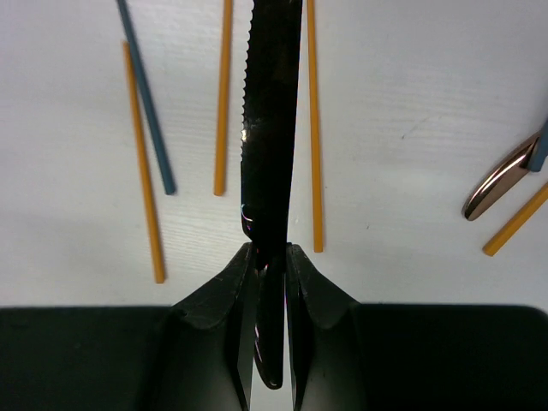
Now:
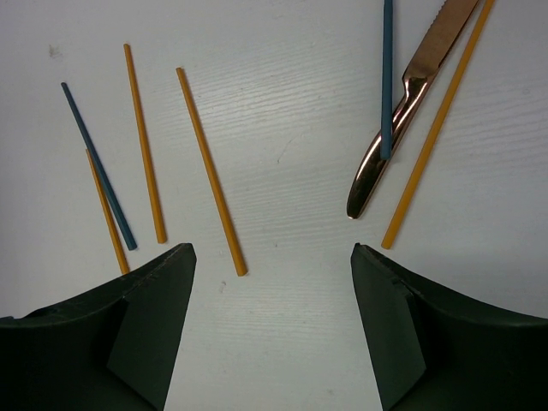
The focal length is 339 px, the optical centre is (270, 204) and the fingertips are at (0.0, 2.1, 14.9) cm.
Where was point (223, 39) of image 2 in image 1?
out of view
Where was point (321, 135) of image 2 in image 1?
[464, 123]
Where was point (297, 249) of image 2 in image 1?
[391, 236]
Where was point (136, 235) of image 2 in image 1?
[180, 179]
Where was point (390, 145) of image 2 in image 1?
[542, 157]
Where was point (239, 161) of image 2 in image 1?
[354, 124]
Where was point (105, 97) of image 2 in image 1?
out of view
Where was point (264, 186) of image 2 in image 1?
[375, 160]
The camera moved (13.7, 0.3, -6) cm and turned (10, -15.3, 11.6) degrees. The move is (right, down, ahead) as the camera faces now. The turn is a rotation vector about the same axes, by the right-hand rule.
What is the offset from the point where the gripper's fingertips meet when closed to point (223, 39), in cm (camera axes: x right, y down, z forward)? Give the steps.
Same point in image 1: out of view, so can't triangulate
Depth ≈ 27.2 cm
Right of the camera = (x − centre x) × depth / focal length = (223 − 270) × 27.2 / 339 = -3.8 cm
Down from the camera = (y − centre y) × depth / focal length = (39 − 204) × 27.2 / 339 = -13.2 cm
Offset = (right, down, depth) − fingertips = (-3.8, -13.2, 27.2) − (0.0, 2.1, 14.9) = (-3.8, -15.3, 12.3) cm
Between the fingers? no
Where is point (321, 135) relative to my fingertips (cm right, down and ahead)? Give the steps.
Same point in image 1: (464, 123)
Lens distortion: small
Corrected for the turn = (464, 123) rotated by (-10, 15.3, -11.6) degrees = (577, 120)
Disparity in x = 577 − 321 = 256 px
Pixels from centre = 577 − 270 = 307 px
Depth = (focal length × move right − pixels from centre × move ahead) / disparity = (339 × 13.7 − 307 × (-6)) / 256 = (4644.3 − (-1842)) / 256 = 6486.3 / 256 = 25.3 cm
Right of the camera = (x − centre x) × depth / focal length = (321 − 270) × 25.3 / 339 = 3.8 cm
Down from the camera = (y − centre y) × depth / focal length = (135 − 204) × 25.3 / 339 = -5.1 cm
Offset = (right, down, depth) − fingertips = (3.8, -5.1, 25.3) − (0.0, 2.1, 14.9) = (3.8, -7.2, 10.4) cm
Between the fingers? no
